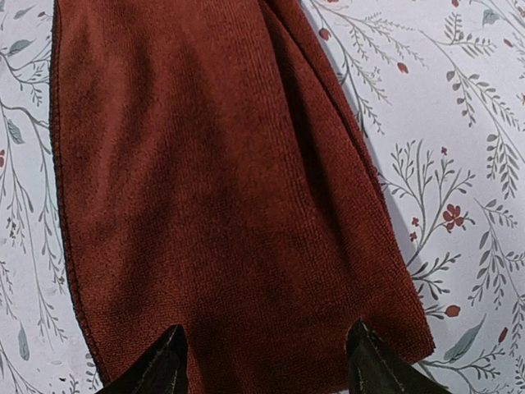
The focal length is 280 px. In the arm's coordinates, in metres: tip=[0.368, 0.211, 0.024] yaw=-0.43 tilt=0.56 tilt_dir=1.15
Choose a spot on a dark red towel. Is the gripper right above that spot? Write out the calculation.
Dark red towel: pixel (223, 211)
Where the gripper would land: (267, 330)
Error right in the picture ≈ -0.015 m
Error up in the picture ≈ 0.048 m
Picture right, in the arm's axes = (cos(yaw), sin(yaw)) = (cos(-0.43), sin(-0.43)) = (0.909, -0.417)
Picture up, in the arm's axes = (-sin(yaw), cos(yaw)) = (0.417, 0.909)
Move = error right × picture right + error up × picture up = -0.015 × (0.909, -0.417) + 0.048 × (0.417, 0.909) = (0.006, 0.050) m
Goal = tip + move = (0.368, 0.211) + (0.006, 0.050) = (0.374, 0.261) m
Length of the move = √(0.006² + 0.050²) = 0.050 m
Lined up (within 0.02 m)? 0.050 ≥ 0.02, so no
